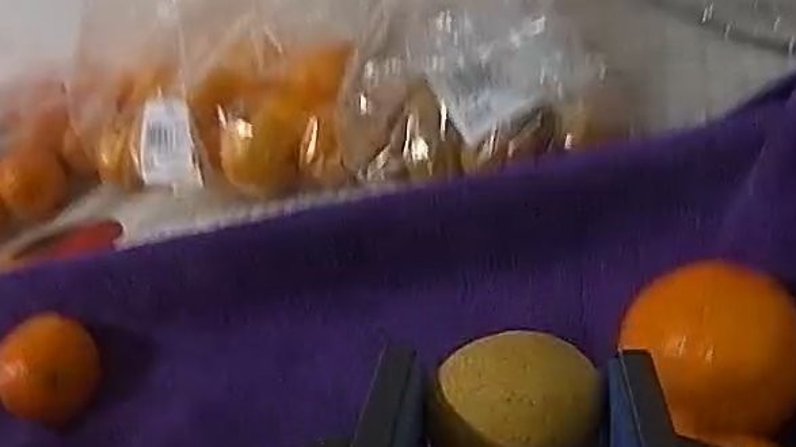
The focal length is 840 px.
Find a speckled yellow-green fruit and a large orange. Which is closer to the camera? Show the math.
Speckled yellow-green fruit: pixel (517, 405), depth ≈ 10.7 cm
Large orange: pixel (720, 332), depth ≈ 16.3 cm
Depths: 10.7 < 16.3
Closer to the camera: speckled yellow-green fruit
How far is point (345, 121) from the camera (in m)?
0.312
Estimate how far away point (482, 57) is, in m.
0.284
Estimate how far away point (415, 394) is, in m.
0.107
